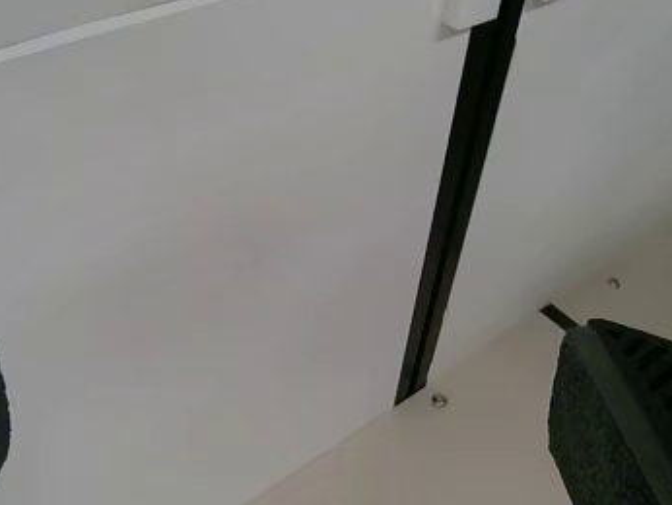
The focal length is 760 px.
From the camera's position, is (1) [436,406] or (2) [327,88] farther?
(1) [436,406]

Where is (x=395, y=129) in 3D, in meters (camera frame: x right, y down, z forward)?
(0.033, -0.068, 0.421)

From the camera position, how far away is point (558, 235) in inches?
26.14

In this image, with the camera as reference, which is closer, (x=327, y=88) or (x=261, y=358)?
(x=327, y=88)

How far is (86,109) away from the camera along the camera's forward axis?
0.29 metres

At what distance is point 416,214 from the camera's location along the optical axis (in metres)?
0.49

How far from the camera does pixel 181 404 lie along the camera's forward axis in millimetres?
441

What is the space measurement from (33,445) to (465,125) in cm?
30.3

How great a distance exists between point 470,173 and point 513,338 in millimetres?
268

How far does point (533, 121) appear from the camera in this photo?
0.52 m

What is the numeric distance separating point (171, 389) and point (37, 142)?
18.8 cm

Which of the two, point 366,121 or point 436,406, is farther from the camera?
point 436,406

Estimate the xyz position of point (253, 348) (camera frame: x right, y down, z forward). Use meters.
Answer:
(-0.050, 0.058, 0.454)

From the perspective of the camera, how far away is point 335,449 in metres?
0.61

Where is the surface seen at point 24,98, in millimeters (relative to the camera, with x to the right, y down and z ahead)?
(-110, -54, 268)

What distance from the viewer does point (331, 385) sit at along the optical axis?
0.55 m

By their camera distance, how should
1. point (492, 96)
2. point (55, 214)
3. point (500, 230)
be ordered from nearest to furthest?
point (55, 214), point (492, 96), point (500, 230)

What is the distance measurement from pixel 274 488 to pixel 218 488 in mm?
65

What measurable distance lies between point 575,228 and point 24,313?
0.50m

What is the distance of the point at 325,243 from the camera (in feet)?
1.45

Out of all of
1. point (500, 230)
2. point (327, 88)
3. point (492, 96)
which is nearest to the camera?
point (327, 88)

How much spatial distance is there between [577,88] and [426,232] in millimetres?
149

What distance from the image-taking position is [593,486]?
0.327ft
